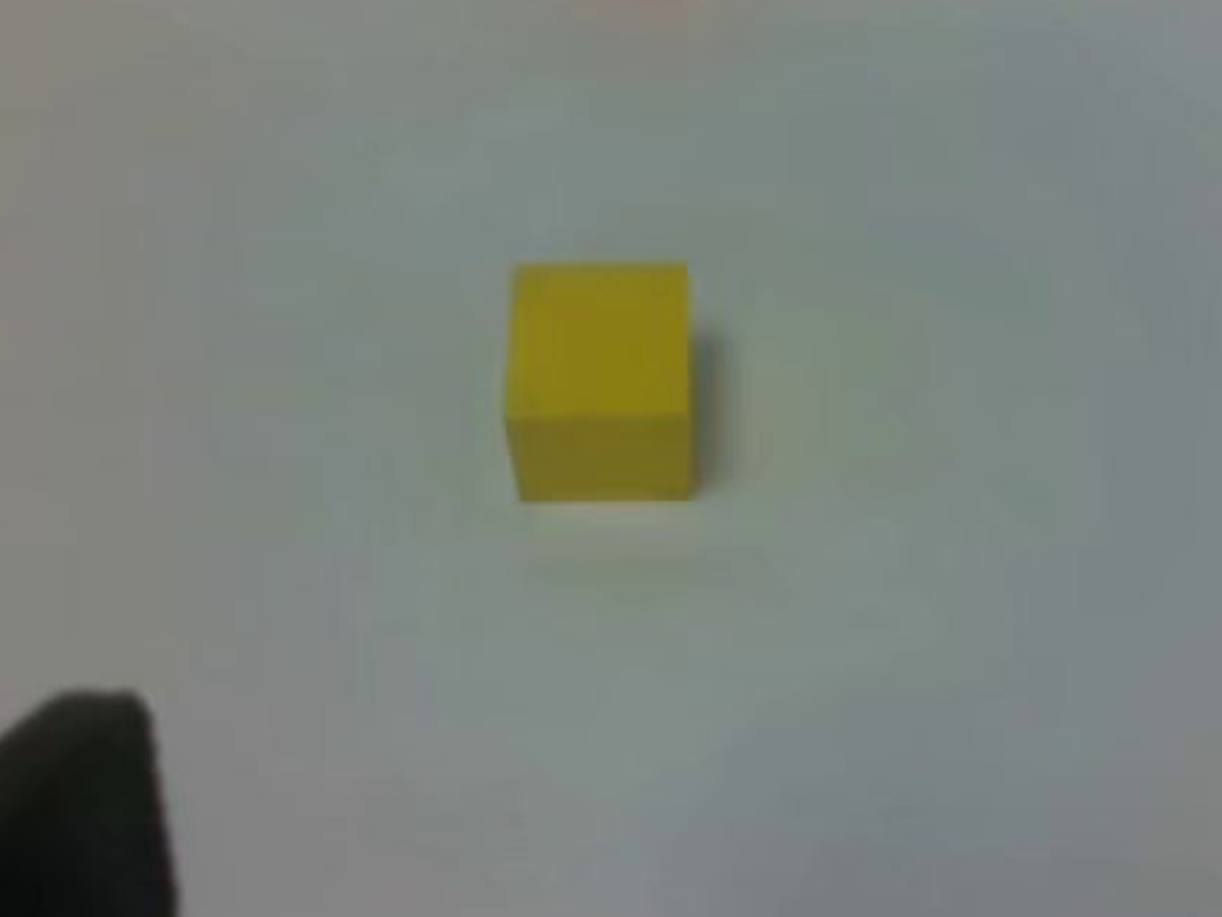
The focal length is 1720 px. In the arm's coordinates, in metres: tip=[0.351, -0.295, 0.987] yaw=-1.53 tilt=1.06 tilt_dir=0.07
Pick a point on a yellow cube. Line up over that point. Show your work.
Yellow cube: at (601, 380)
Going straight down, the gripper lands: below the image
Gap right in the image ~ -0.024 m
Gap up in the image ~ 0.158 m
Image right, in the arm's axes = (cos(yaw), sin(yaw)) = (cos(-1.53), sin(-1.53)) = (0.041, -0.999)
Image up, in the arm's axes = (-sin(yaw), cos(yaw)) = (0.999, 0.041)
Move = gap right * image right + gap up * image up = -0.024 * (0.041, -0.999) + 0.158 * (0.999, 0.041) = (0.157, 0.030) m
Goal = tip + move = (0.351, -0.295) + (0.157, 0.030) = (0.508, -0.265) m
Length of the move = sqrt(0.157**2 + 0.030**2) = 0.160 m
Lined up already (within 0.02 m)? 0.160 >= 0.02, so no
